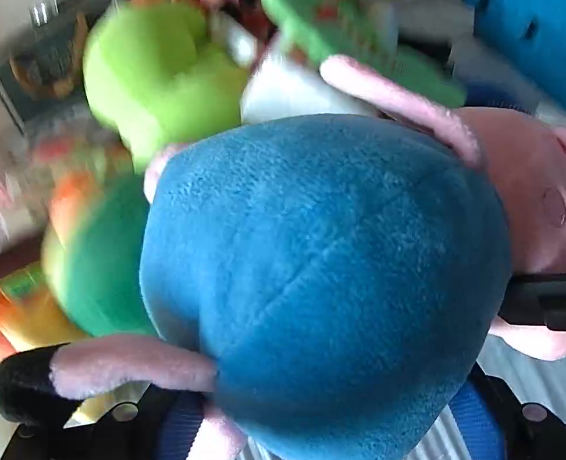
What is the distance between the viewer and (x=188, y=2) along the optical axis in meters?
0.281

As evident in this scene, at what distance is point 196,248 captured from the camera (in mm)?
75

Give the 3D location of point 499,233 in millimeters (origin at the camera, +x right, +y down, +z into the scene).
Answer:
(53, 0, 77)

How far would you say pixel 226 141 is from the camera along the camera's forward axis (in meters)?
0.080

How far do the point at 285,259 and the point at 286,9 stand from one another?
216 mm

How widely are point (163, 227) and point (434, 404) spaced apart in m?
0.075

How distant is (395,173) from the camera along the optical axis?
66mm

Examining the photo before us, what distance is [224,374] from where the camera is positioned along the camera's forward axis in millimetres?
73

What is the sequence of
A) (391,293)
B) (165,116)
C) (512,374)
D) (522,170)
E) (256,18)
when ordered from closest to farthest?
1. (391,293)
2. (522,170)
3. (512,374)
4. (165,116)
5. (256,18)

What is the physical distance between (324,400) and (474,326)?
0.123ft

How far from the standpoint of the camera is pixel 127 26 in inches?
9.64

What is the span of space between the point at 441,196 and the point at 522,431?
0.186 ft

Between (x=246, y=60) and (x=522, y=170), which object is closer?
(x=522, y=170)

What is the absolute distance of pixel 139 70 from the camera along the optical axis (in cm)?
24.7

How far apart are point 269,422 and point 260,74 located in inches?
7.78

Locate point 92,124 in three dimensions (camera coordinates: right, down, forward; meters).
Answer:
(-0.302, -0.167, 0.490)

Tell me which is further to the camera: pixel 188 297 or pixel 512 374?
pixel 512 374

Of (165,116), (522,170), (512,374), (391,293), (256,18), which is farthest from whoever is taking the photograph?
(256,18)

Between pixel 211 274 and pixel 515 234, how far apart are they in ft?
0.293

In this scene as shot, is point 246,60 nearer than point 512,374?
No

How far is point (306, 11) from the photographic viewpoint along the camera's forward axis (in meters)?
0.227

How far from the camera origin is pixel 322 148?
0.071m

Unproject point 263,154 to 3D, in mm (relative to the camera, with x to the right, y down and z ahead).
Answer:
(-4, -15, 73)
